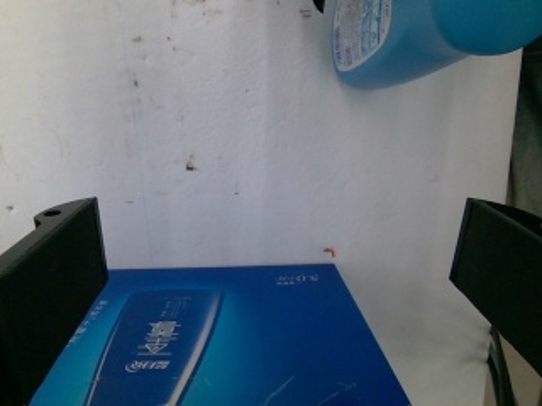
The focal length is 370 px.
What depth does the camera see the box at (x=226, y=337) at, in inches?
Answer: 8.2
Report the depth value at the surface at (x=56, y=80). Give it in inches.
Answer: 10.6
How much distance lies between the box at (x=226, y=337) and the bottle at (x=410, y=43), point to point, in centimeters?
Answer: 17.5
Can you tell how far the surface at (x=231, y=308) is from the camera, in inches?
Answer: 9.5
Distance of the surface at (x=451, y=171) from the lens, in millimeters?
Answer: 307
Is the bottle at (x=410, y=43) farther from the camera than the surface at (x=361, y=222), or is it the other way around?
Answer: surface at (x=361, y=222)
